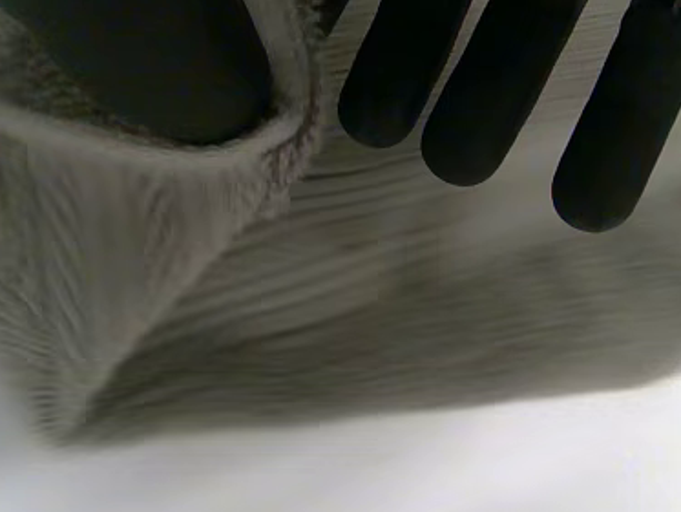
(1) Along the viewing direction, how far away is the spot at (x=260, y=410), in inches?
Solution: I'd say 7.6 in.
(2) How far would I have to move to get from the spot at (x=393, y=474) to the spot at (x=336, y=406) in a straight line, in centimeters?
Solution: Close to 2.6 cm.
